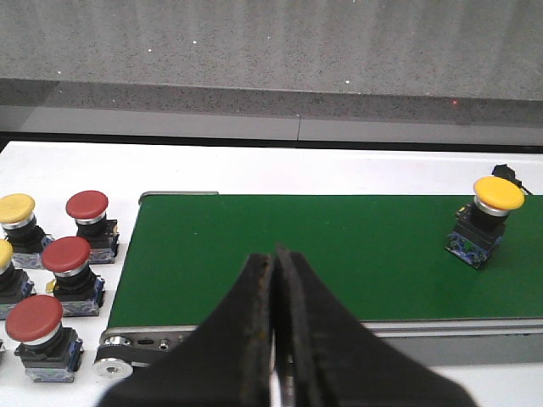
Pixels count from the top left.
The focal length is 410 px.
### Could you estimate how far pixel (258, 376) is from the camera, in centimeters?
6

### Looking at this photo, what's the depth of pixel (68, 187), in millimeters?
529

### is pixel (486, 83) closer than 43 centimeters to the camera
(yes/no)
No.

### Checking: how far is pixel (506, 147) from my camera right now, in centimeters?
65

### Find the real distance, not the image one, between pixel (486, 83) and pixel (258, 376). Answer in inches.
26

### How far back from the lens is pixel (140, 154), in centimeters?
59

